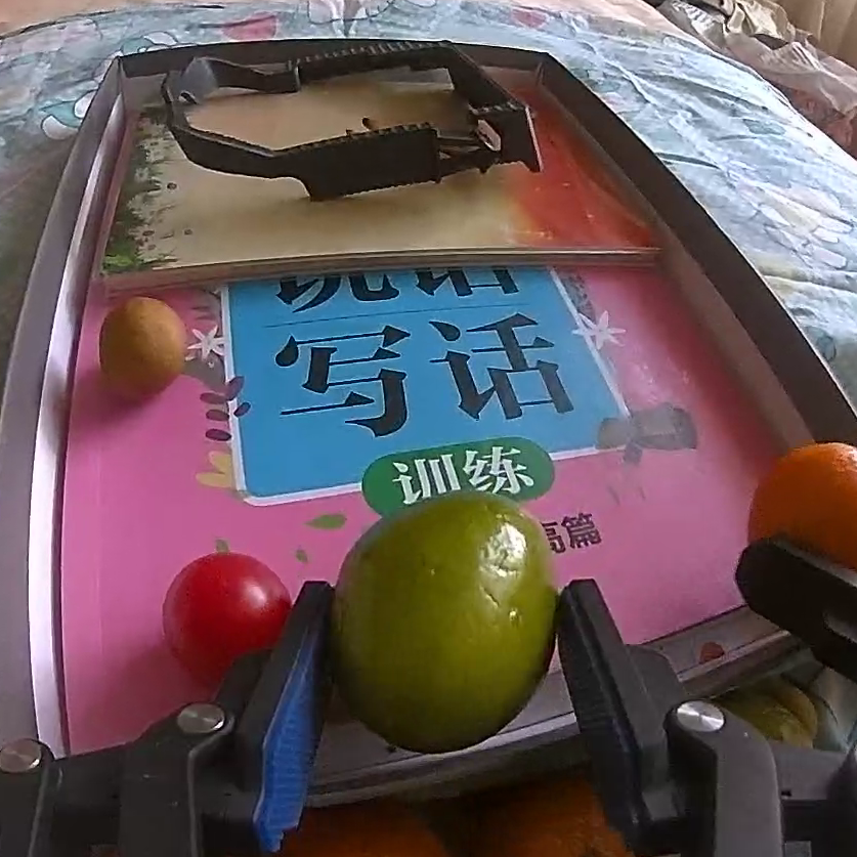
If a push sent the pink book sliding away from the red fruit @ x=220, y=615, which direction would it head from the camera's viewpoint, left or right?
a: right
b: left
a

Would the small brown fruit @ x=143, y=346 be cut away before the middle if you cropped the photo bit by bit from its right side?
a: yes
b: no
b

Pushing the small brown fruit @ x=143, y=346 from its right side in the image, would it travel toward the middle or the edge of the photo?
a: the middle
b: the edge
b

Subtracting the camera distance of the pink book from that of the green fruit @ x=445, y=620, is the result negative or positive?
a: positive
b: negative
b

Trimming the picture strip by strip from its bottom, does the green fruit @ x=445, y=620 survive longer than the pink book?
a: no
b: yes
a

